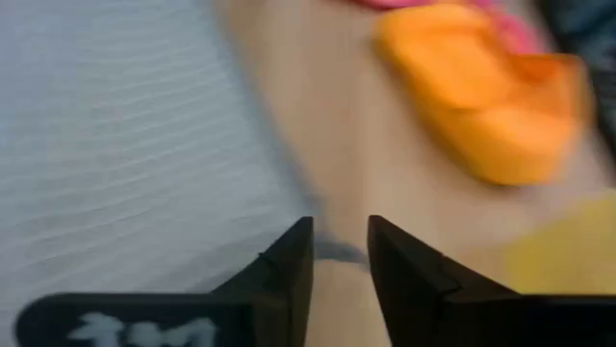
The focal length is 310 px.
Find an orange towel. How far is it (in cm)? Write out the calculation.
Location: (503, 102)
Opposite edges: (379, 45), (571, 138)
Size in pixels = √((571 − 379)² + (138 − 45)²) = 213 px
Actual size ≈ 15.8 cm
Depth = focal length × actual size / size in pixels = 310 × 15.8 / 213 = 23.0 cm
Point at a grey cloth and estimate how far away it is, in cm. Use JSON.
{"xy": [152, 192], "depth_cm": 13.7}
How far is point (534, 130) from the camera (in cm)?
21.3
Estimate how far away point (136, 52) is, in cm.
16.6
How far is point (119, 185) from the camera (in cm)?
13.3
